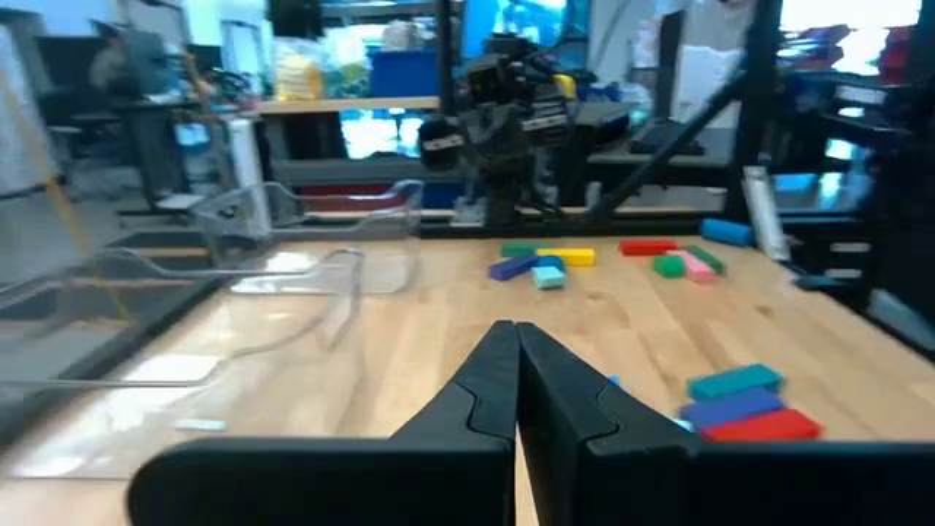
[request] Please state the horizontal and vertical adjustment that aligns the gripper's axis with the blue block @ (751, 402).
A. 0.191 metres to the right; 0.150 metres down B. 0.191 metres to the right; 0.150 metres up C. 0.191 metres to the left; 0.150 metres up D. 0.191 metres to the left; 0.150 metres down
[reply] A. 0.191 metres to the right; 0.150 metres down
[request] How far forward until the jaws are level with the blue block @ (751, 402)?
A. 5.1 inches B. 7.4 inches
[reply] B. 7.4 inches
